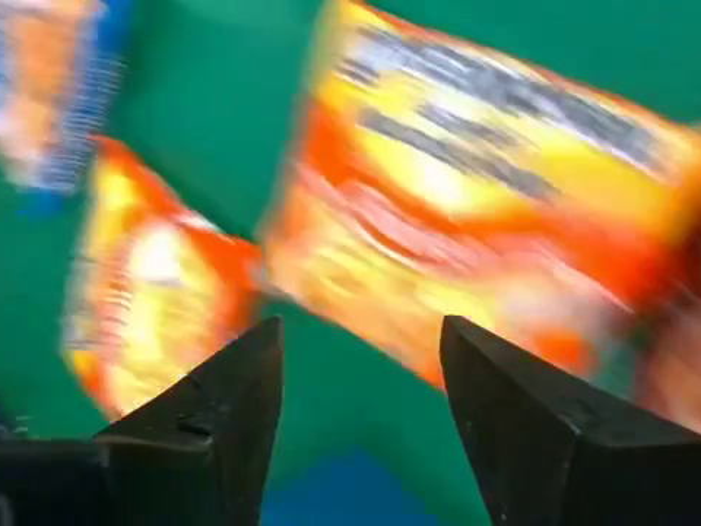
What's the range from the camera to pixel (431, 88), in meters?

Roughly 0.143 meters

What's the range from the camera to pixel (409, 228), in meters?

Roughly 0.144 meters

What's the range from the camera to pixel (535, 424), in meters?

Roughly 0.069 meters

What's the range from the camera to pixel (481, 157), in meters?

Roughly 0.136 meters

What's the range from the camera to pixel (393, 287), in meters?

Roughly 0.149 meters

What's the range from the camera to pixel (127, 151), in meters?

Roughly 0.247 meters

